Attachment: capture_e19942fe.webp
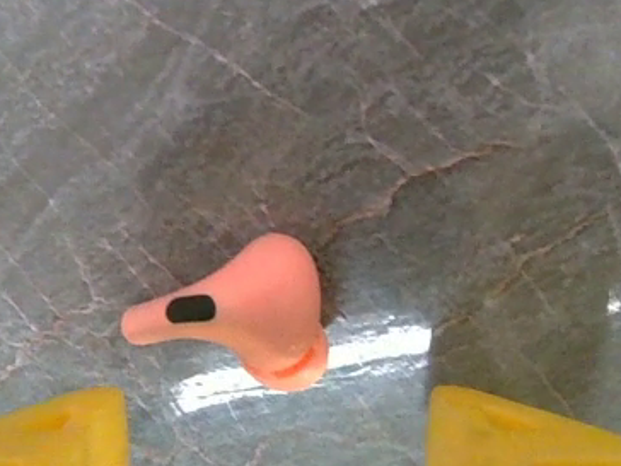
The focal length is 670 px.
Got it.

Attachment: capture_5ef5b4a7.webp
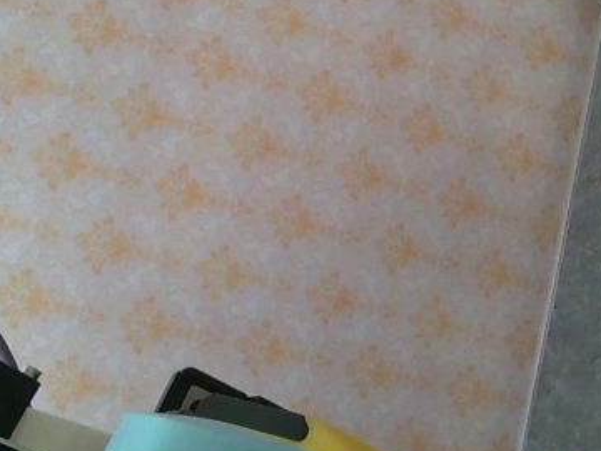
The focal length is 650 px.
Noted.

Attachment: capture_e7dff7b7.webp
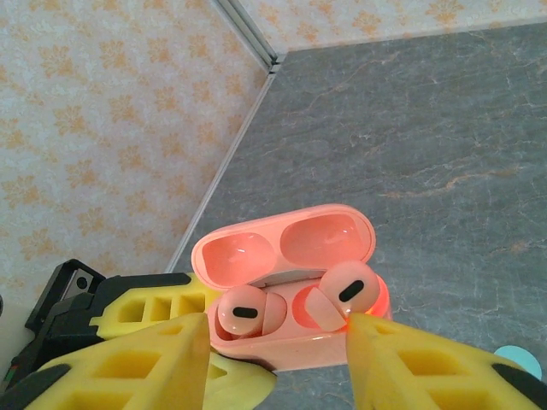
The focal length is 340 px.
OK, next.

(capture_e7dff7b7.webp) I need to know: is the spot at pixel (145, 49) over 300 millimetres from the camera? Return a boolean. true
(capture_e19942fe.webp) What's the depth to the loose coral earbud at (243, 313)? 89 millimetres
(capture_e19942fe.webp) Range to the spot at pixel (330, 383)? 103 millimetres
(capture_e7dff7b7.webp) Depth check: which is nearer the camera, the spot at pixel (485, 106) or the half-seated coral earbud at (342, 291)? the half-seated coral earbud at (342, 291)
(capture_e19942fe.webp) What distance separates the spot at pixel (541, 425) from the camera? 81 millimetres
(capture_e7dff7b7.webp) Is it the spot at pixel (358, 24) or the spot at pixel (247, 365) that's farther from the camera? the spot at pixel (358, 24)
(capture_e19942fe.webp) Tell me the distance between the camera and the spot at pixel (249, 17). 81 millimetres
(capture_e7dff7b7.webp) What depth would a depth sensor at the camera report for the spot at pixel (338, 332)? 98 millimetres
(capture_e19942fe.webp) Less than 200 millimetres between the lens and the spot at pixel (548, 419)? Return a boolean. true
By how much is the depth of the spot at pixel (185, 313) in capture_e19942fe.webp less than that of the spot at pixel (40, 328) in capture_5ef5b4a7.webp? 573 millimetres
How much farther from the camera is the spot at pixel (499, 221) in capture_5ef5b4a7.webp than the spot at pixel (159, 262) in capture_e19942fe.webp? 670 millimetres
